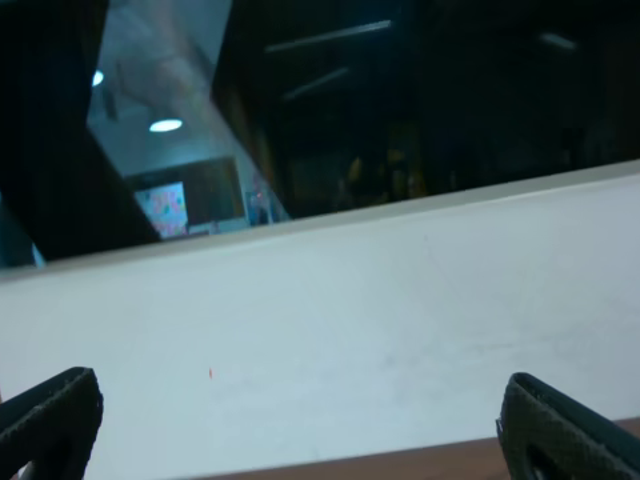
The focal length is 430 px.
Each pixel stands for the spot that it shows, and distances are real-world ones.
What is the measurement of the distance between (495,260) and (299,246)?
0.291 meters

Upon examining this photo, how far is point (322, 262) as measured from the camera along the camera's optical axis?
2.162ft

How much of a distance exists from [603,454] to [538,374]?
68.4 cm

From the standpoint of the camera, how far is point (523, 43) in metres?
0.659

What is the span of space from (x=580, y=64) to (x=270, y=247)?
0.539 m

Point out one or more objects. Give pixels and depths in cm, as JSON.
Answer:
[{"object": "white wall", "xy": [402, 307], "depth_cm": 65.9}]

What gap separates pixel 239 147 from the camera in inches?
26.57

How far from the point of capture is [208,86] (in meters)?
0.668

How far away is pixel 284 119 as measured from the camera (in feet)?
2.201

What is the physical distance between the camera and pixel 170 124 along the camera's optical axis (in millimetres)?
674

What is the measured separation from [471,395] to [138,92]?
70.0cm

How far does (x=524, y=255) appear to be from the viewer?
25.70 inches

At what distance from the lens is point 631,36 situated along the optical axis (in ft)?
2.160

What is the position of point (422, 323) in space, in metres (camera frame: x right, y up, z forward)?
(0.152, -0.125, 0.660)

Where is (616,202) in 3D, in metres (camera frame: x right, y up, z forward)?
(0.432, 0.055, 0.649)
